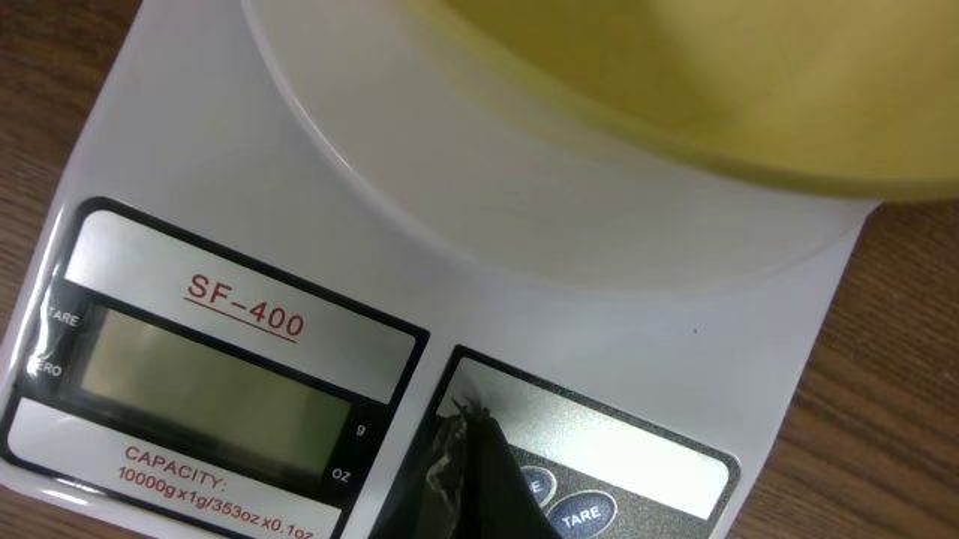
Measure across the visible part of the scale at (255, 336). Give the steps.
Actual size ≈ 15.1 cm
Edges: (47, 221), (767, 452)
Apparent size = √((767 − 47)² + (452 − 221)²) = 756 px
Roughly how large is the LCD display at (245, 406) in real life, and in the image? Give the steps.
Actual size ≈ 4.9 cm
Edges: (92, 348), (335, 441)
Apparent size = √((335 − 92)² + (441 − 348)²) = 260 px
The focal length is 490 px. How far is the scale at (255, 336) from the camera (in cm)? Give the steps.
Depth = focal length × actual size ÷ apparent size = 490 × 15.1 ÷ 756 = 9.8 cm
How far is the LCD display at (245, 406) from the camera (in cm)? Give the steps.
Depth = focal length × actual size ÷ apparent size = 490 × 4.9 ÷ 260 = 9.2 cm
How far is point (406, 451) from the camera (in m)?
0.10
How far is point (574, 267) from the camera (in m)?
0.09
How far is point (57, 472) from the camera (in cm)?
9.4
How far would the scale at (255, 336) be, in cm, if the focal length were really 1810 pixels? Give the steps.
Depth = focal length × actual size ÷ apparent size = 1810 × 15.1 ÷ 756 = 36.2 cm
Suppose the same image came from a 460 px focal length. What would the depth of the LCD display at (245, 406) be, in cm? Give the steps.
Depth = focal length × actual size ÷ apparent size = 460 × 4.9 ÷ 260 = 8.7 cm
